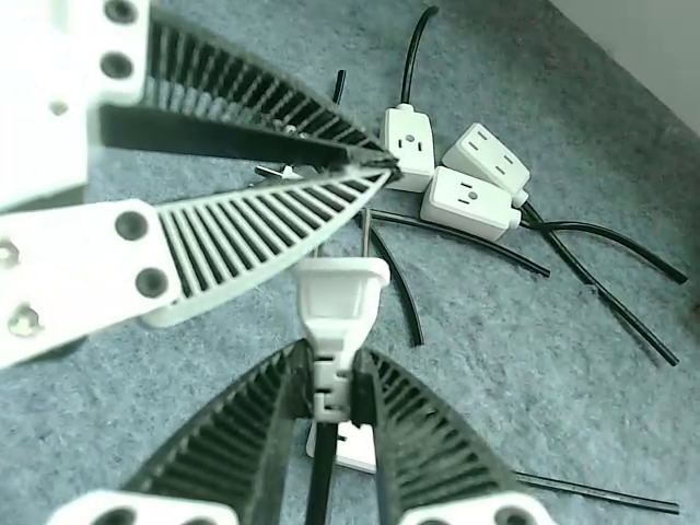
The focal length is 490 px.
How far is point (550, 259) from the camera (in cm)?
30.1
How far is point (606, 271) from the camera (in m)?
0.308
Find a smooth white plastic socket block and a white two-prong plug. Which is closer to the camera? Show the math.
Smooth white plastic socket block: at (407, 131), depth ≈ 29.0 cm
White two-prong plug: at (339, 290), depth ≈ 11.8 cm
Compare the depths: 11.8 < 29.0
Answer: white two-prong plug
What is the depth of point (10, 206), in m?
0.076
